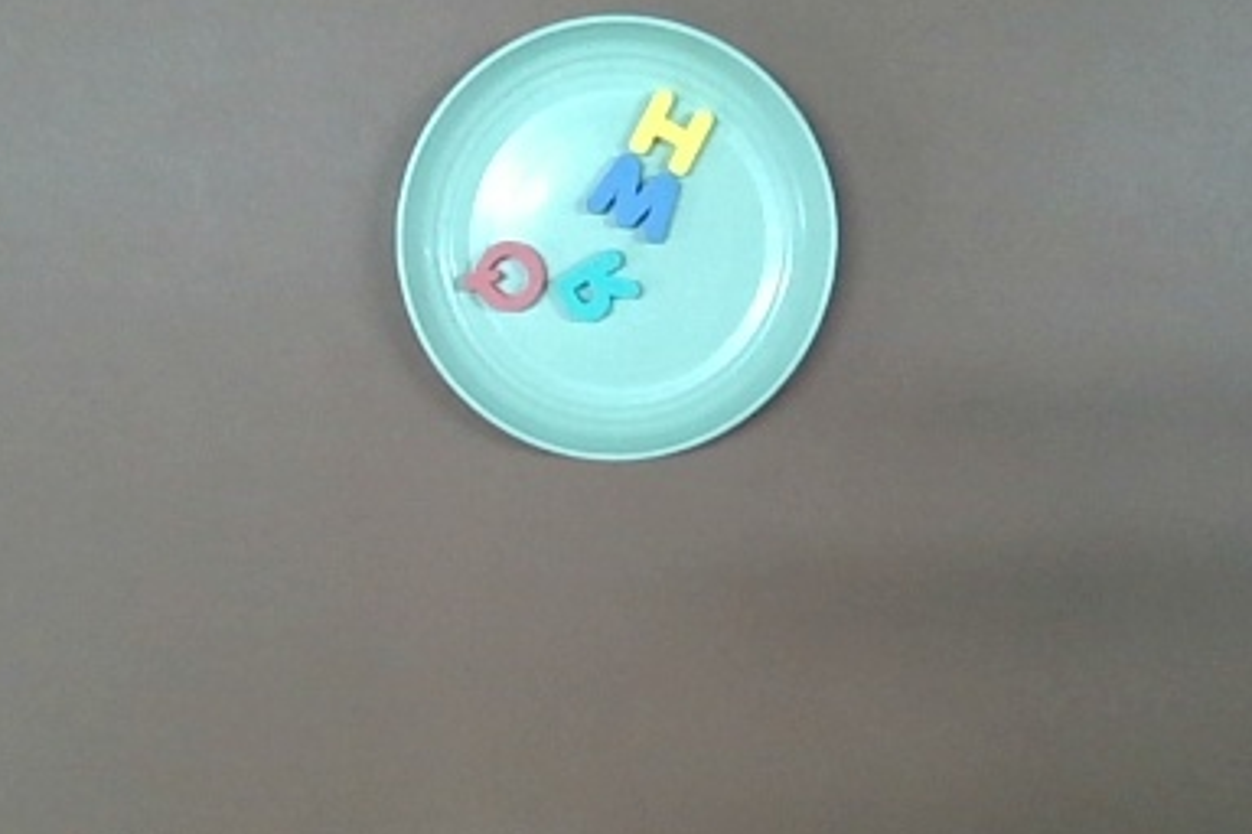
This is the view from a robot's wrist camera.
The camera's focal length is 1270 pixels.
I need the width of the mint green plate. Use inches. Format: JSON
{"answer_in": 7.8}
How far is the mint green plate from where the picture was taken? Use inches. Format: JSON
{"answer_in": 23.7}
